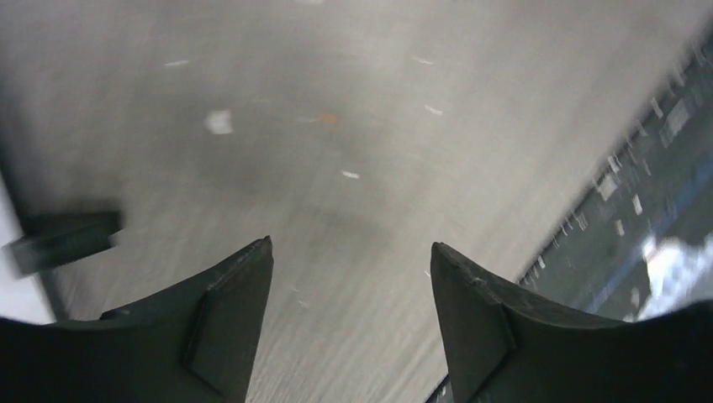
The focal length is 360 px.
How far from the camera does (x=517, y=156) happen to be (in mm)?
188

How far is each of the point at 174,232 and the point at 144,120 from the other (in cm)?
5.2

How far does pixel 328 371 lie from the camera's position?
22.3 cm

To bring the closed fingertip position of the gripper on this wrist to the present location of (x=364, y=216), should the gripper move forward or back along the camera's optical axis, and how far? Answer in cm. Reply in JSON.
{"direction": "forward", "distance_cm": 3.6}

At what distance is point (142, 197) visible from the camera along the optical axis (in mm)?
160

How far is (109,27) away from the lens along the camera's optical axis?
0.133 m

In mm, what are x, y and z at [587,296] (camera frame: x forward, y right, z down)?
(239, 154, 62)

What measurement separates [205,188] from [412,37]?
0.113 meters

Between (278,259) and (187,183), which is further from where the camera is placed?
(278,259)

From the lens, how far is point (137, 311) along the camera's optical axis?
74 mm

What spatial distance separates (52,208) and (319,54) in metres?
0.132

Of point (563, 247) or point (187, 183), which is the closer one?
point (187, 183)

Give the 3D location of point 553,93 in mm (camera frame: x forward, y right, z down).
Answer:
(178, 98, -55)

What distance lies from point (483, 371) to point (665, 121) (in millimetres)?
196

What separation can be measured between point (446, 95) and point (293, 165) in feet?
0.255

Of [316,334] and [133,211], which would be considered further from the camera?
[316,334]

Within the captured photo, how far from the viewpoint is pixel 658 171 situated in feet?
0.687

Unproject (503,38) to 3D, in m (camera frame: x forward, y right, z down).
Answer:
(0.163, 0.066, -0.075)

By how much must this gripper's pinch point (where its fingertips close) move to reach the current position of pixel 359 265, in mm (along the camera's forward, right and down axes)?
(47, 4, 16)

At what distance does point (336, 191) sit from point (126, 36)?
0.105 m

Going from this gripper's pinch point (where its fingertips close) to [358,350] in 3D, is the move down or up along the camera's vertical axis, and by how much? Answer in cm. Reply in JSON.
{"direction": "down", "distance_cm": 7.2}

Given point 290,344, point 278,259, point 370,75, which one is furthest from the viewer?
point 290,344

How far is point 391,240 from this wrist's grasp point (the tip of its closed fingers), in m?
0.049

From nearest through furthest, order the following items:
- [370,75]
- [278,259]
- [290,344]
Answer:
[370,75]
[278,259]
[290,344]

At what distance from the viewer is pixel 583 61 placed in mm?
175

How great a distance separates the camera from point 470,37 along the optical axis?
6.30 inches

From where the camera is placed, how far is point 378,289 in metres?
0.205
